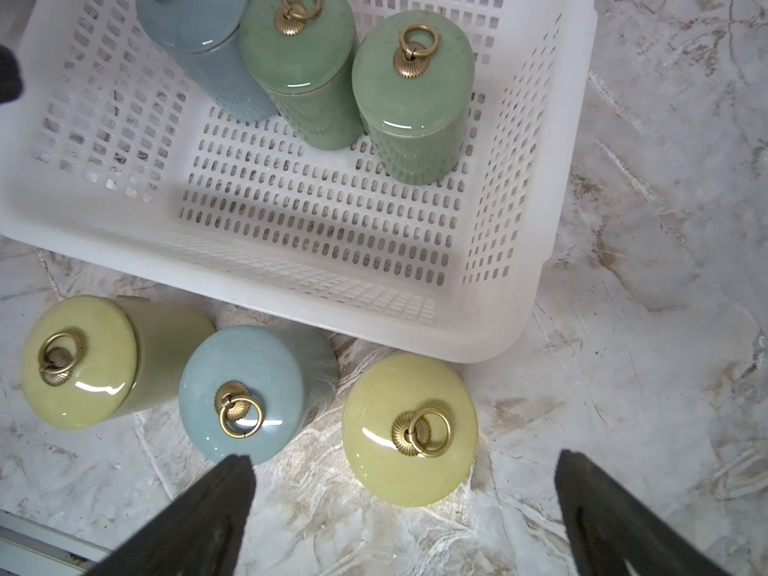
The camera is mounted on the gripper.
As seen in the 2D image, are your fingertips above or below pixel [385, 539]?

Above.

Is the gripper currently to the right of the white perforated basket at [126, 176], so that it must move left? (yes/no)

Yes.

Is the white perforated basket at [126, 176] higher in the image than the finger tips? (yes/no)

Yes.

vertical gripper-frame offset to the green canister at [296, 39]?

128 millimeters up.

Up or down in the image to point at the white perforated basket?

Up.

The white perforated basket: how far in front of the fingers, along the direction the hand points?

209 millimeters.

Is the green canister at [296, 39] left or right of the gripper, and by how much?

72 millimeters left.

